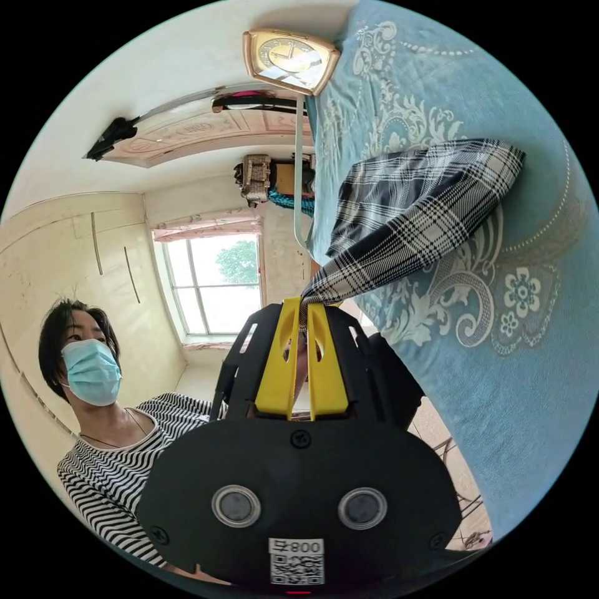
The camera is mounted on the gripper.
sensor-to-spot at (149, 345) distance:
7.0 ft.
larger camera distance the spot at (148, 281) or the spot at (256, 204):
The spot at (148, 281).
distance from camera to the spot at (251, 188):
4.6 ft.
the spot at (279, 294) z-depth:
9.1 ft.
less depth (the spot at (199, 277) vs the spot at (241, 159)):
The spot at (241, 159).
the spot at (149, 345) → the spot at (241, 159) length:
9.6 ft.
